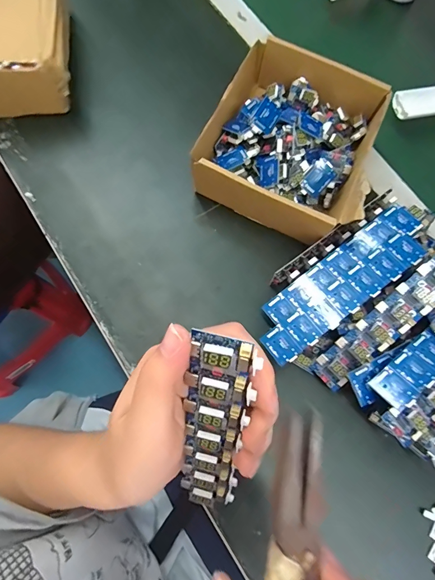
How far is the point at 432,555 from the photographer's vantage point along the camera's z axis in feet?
0.892

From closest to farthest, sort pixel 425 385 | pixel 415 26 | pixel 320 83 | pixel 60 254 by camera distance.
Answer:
pixel 425 385 < pixel 60 254 < pixel 320 83 < pixel 415 26

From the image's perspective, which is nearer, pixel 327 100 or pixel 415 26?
pixel 327 100

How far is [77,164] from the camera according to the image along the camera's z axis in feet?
1.167

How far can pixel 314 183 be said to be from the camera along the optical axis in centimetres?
31.8

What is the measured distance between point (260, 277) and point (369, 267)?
0.094m

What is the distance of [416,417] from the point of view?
25.3cm

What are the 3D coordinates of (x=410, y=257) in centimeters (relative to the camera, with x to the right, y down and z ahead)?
(15.7, -2.7, 28.7)

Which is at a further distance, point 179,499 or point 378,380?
point 179,499

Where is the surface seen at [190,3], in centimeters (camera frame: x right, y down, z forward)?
(-3.3, -35.5, 43.7)

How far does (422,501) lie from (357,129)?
343 millimetres

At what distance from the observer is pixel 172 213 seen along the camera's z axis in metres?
0.344

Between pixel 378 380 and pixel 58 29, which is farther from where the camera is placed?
pixel 58 29

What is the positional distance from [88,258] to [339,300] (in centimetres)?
22.5

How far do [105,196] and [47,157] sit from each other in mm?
78

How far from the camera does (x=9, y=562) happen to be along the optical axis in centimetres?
20.9

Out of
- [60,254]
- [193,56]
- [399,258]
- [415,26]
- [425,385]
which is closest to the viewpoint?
[425,385]

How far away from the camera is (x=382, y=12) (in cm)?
48.8

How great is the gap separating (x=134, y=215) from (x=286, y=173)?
0.146 m

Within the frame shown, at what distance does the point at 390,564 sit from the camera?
0.274m

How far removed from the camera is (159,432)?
0.524 feet

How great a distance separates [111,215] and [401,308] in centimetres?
26.7

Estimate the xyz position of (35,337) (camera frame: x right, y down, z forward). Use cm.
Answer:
(-45.7, 11.9, 88.5)
